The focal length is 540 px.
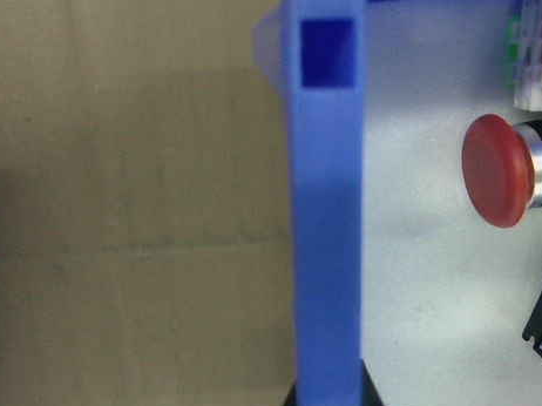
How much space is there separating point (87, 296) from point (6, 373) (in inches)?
2.84

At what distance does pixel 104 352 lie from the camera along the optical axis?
33.6 centimetres

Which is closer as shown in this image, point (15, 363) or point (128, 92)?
point (128, 92)

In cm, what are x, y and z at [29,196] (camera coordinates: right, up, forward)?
(-13.3, 0.4, 30.5)

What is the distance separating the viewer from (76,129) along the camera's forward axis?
29.6 centimetres

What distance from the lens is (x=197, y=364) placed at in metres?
0.34

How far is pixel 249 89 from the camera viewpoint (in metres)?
0.29

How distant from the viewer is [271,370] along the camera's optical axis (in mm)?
340

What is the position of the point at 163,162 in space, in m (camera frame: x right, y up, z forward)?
(-0.060, 0.023, 0.304)

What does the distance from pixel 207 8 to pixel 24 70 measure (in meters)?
0.10

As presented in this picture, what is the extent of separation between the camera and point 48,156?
30.0 cm

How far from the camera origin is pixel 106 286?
323 millimetres

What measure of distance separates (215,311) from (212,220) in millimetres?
58

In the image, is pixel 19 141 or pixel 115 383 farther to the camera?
pixel 115 383

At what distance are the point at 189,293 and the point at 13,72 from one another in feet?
0.51

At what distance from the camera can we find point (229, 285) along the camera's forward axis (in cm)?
32.7

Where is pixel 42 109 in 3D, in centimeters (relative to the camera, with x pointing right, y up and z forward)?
(-12.1, 5.0, 29.2)

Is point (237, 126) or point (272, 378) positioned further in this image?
point (272, 378)

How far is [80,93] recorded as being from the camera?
291mm

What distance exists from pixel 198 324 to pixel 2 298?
113 millimetres

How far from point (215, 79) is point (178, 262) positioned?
0.11 metres
